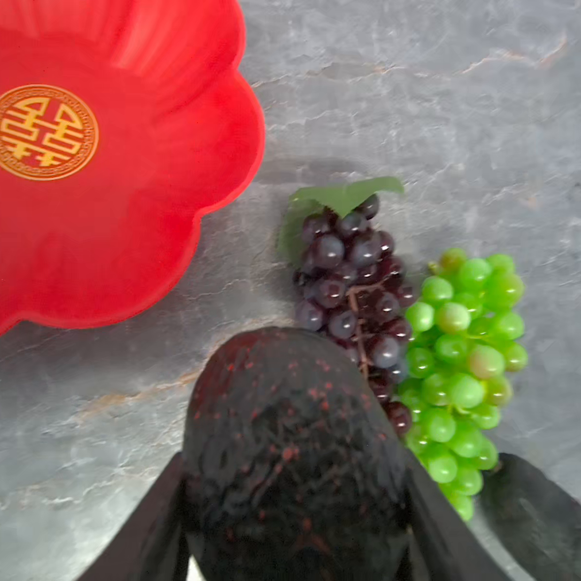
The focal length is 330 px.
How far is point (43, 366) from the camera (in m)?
0.181
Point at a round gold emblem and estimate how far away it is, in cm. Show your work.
Pixel: (39, 131)
Opposite edges: (40, 84), (40, 181)
Span in the image = 181 - 84 = 97 px
True span: about 6.0 cm
Distance from the camera = focal length * true span / span in the image = 330 * 6.0 / 97 = 20.4 cm
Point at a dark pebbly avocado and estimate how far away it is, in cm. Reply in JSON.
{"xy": [283, 403], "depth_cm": 7.0}
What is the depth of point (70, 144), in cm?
20.1
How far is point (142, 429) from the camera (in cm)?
18.8
